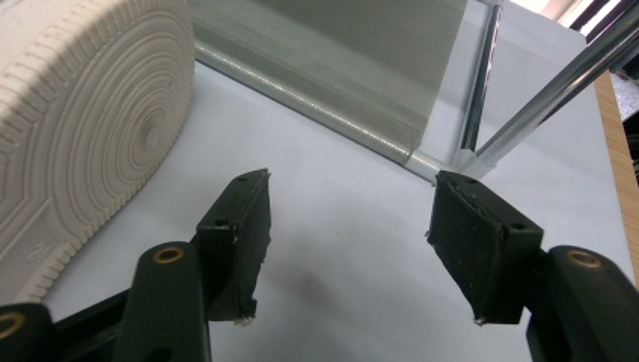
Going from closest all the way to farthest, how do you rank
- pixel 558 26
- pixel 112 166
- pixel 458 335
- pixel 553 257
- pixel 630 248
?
pixel 553 257, pixel 112 166, pixel 458 335, pixel 630 248, pixel 558 26

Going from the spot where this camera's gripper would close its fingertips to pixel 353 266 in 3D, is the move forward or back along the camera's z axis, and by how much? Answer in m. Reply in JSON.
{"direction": "forward", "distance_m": 0.027}

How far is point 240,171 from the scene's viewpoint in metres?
0.152

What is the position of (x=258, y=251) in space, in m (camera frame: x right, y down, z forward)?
(-0.016, 0.019, 0.088)

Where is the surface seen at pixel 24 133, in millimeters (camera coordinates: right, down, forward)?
(-65, -10, 72)

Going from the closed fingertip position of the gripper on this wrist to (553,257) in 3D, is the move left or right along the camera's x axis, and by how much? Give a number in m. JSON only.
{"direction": "right", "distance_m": 0.038}

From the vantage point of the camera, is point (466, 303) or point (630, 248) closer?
point (466, 303)

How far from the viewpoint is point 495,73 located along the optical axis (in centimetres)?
25.7

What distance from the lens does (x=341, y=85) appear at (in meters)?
0.198

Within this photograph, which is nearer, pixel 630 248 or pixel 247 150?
pixel 247 150

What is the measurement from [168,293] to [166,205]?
3.38 inches

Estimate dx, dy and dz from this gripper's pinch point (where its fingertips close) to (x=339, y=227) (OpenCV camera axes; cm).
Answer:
(0.1, 1.4, 3.6)

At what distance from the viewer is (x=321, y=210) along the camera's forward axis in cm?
15.1

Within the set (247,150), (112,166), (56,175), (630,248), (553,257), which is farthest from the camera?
(630,248)

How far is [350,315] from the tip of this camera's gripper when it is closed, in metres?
0.049

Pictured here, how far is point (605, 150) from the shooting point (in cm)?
24.1

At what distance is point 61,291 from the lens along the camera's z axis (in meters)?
0.108

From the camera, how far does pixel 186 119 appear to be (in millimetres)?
160

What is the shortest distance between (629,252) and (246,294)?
22.5cm

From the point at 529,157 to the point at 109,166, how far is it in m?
0.231

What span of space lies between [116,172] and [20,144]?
0.135 ft

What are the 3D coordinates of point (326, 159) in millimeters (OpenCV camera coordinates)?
(4, -11, 168)

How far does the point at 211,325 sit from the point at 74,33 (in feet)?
0.310

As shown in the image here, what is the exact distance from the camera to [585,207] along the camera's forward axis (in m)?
0.199

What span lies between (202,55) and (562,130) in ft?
0.834

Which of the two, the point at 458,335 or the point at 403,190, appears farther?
the point at 403,190

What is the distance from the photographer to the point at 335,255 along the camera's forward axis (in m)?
0.140
